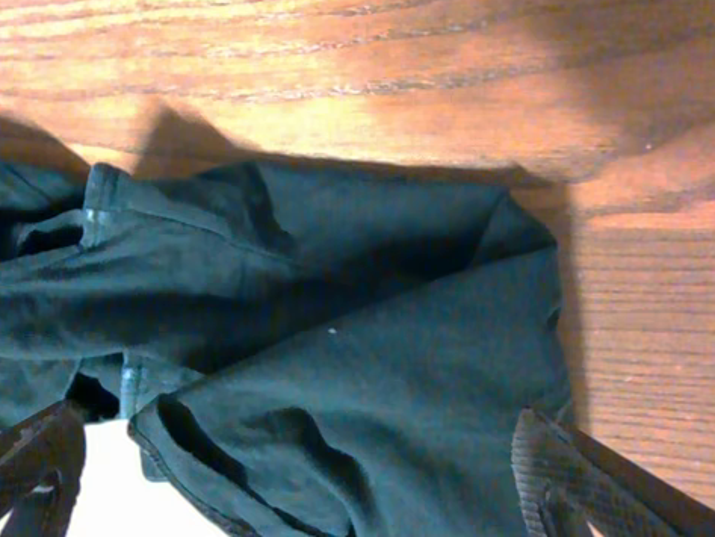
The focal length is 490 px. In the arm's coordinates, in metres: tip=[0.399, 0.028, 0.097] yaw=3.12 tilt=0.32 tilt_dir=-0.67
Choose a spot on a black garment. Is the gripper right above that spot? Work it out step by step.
Black garment: at (298, 312)
Going straight down, the gripper lands at: (365, 298)
Gap right in the image: about -0.024 m
Gap up in the image: about -0.006 m
Image right, in the arm's axes = (cos(yaw), sin(yaw)) = (cos(3.12), sin(3.12)) = (-1.000, 0.022)
Image up, in the arm's axes = (-sin(yaw), cos(yaw)) = (-0.022, -1.000)
Move = gap right * image right + gap up * image up = -0.024 * (-1.000, 0.022) + (-0.006) * (-0.022, -1.000) = (0.024, 0.005) m
Target = tip + move = (0.399, 0.028) + (0.024, 0.005) = (0.423, 0.033) m
Length of the move = sqrt(0.024^2 + 0.005^2) = 0.025 m
Lined up (within 0.02 m)? 0.025 >= 0.02, so no
